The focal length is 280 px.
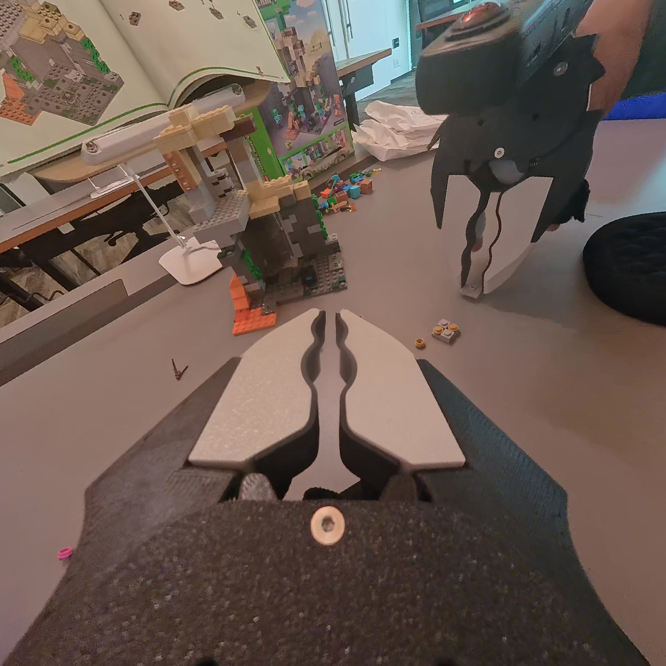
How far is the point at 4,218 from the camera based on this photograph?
1.560 m

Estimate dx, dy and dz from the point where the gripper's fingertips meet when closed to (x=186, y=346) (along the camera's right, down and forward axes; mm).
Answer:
(-161, 24, 166)

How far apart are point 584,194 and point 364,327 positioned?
0.634 feet

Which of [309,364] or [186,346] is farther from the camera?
[186,346]

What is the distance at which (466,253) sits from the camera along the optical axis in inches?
9.22

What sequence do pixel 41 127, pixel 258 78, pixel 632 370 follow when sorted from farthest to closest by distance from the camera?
pixel 258 78
pixel 41 127
pixel 632 370

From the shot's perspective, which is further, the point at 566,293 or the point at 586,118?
the point at 566,293

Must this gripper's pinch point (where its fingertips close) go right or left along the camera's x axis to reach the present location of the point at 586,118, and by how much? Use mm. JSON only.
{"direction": "right", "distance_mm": 141}

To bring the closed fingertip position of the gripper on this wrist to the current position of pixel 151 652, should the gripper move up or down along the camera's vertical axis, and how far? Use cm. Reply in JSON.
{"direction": "down", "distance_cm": 5.1}

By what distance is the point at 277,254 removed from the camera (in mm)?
357

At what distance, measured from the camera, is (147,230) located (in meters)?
2.849

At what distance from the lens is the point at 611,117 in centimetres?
41.6

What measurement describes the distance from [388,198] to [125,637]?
478mm

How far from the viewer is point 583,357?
189 mm

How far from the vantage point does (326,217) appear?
437 mm

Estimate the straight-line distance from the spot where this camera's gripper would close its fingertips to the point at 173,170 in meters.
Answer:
0.225

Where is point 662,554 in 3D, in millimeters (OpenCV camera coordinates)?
(144, 97, 122)

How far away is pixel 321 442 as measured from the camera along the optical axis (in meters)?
0.196

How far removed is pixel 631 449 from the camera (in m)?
0.150

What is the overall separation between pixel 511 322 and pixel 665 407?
0.094 meters

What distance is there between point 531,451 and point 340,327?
5.36 inches

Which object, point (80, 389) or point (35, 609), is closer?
point (35, 609)

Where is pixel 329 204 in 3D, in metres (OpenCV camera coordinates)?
(-0.006, -0.204, 0.444)

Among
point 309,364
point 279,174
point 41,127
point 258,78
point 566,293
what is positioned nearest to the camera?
point 309,364

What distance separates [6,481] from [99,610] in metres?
0.334

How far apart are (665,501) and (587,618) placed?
0.154 meters

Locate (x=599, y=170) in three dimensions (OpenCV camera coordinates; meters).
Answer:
(0.319, -0.194, 0.335)
